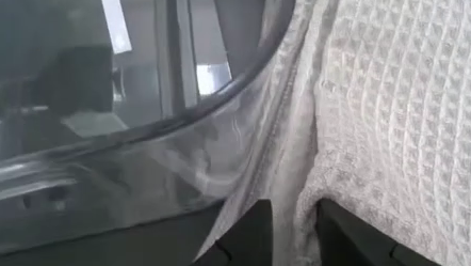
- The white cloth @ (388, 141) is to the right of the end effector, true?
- yes
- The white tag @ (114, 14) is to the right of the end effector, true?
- no
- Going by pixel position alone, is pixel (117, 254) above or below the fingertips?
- In the photo, pixel (117, 254) is below the fingertips.
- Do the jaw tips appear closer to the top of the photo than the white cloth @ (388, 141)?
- No.
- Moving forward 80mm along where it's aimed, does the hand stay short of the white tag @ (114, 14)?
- yes
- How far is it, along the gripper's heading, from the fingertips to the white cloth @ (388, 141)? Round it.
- 3cm ahead.
